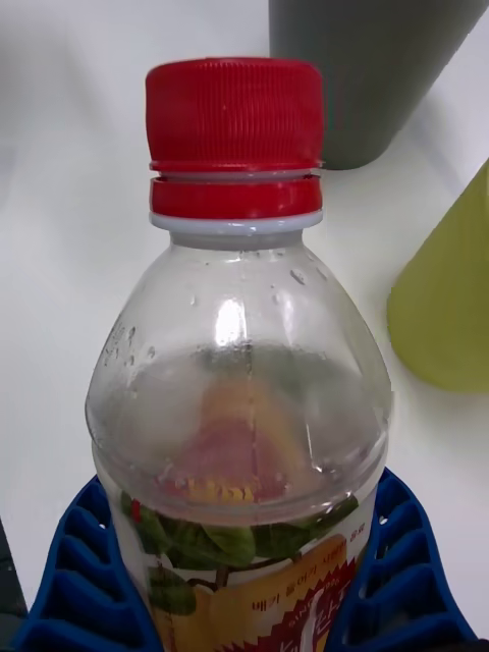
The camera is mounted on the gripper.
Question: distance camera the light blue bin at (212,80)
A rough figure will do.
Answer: I can't see the light blue bin here.

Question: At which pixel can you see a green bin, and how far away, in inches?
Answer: (448,306), 12 in

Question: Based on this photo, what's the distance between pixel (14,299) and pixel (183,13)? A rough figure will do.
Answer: ~17 in

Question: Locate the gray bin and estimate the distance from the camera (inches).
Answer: (362,72), 13 in

